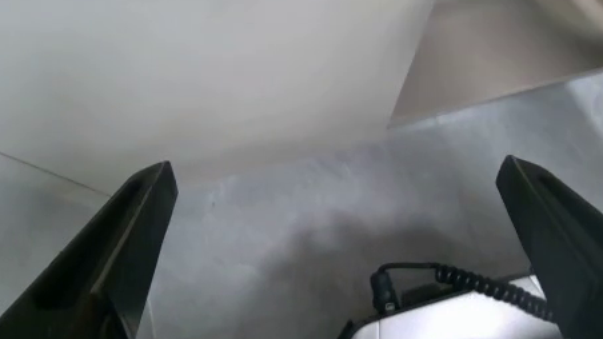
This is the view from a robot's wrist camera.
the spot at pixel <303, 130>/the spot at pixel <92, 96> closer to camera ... spot at pixel <92, 96>
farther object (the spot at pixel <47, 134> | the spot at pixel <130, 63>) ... spot at pixel <47, 134>
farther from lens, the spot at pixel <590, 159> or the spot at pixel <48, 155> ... spot at pixel <590, 159>
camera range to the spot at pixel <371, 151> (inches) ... 29.1
